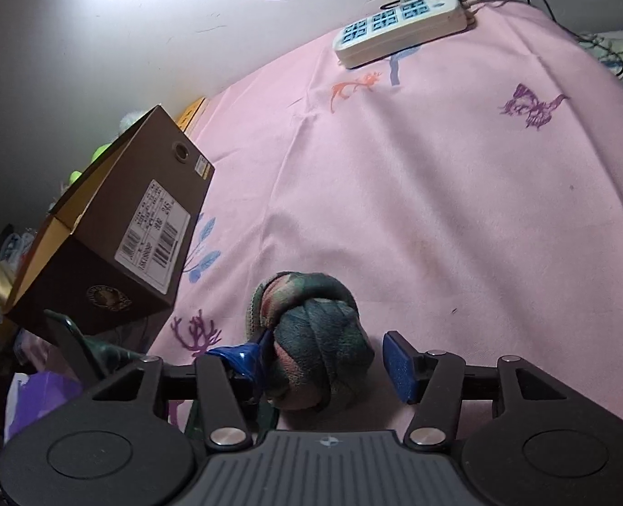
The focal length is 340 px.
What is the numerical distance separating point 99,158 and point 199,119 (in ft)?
0.771

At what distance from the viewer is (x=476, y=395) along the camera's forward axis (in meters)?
0.082

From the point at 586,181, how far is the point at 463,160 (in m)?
0.083

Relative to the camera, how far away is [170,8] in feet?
1.559

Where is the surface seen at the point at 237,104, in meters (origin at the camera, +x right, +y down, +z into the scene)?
(-0.125, -0.245, 0.518)

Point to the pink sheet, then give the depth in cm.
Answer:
[468, 214], 17.6 cm

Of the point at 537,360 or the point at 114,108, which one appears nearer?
the point at 537,360

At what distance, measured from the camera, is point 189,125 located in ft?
1.893

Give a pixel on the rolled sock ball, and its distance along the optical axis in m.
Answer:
[315,341], 0.119 m

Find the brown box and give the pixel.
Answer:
(117, 241)

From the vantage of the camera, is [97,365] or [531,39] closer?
[97,365]

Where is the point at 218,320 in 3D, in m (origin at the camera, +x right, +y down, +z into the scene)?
(-0.068, 0.049, 0.239)

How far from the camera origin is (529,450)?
45 millimetres

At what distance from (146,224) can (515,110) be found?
321mm

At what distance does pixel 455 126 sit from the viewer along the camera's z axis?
224mm

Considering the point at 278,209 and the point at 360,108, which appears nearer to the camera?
the point at 278,209

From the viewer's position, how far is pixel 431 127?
0.237 m

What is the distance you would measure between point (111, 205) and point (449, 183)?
0.263 m

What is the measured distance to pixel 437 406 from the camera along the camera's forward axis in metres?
0.065

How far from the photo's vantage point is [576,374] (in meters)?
0.102
